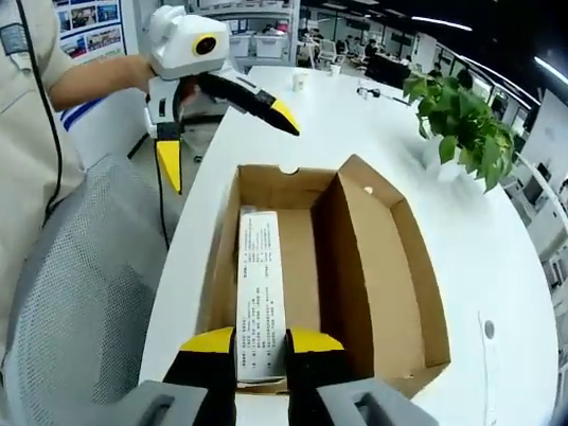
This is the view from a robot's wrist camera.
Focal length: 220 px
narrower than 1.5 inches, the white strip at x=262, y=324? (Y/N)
Y.
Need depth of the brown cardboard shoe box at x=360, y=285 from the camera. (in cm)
The depth is 21.6 centimetres.
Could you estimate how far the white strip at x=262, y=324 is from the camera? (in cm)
Maybe 11.5 centimetres.
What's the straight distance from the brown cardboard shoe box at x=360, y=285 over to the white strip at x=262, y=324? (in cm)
Best guess: 14.6 centimetres.
